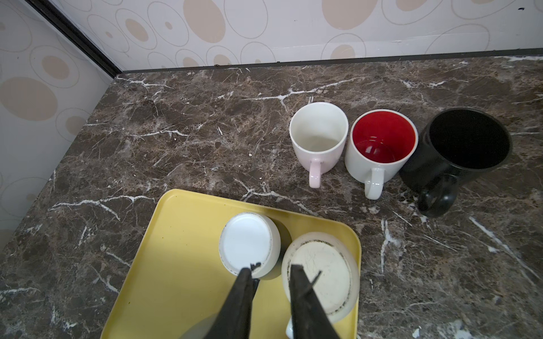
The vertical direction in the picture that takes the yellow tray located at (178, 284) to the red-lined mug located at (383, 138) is up.
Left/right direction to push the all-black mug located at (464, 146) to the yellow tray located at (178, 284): left.
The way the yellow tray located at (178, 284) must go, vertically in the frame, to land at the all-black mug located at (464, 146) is up.
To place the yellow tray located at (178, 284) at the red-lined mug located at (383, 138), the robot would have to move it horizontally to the right in the image.
